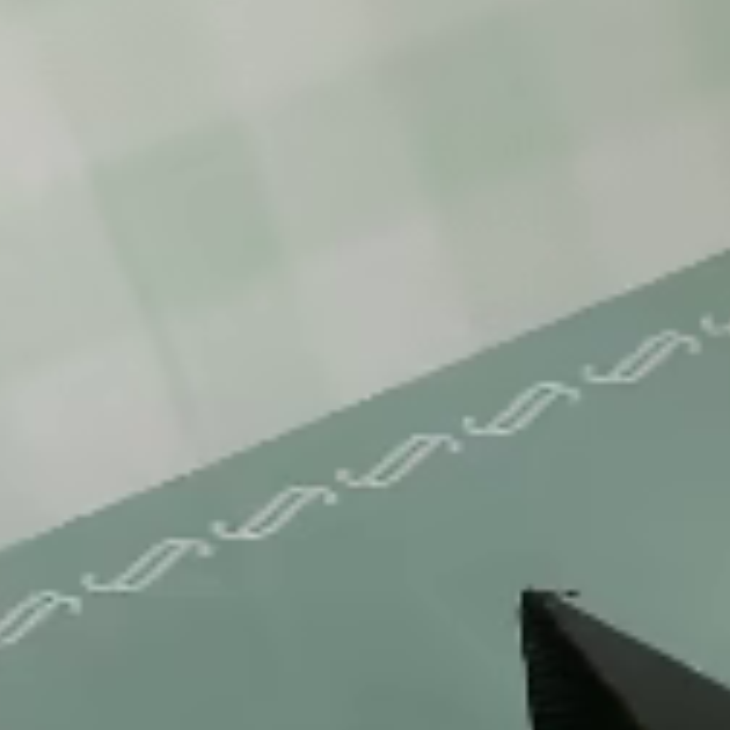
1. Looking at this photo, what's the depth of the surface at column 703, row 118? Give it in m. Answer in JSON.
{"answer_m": 0.367}
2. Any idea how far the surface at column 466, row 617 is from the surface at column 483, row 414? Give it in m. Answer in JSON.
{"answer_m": 0.055}
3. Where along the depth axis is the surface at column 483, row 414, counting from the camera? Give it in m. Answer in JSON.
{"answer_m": 0.362}
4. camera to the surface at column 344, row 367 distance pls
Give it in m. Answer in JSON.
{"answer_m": 0.351}
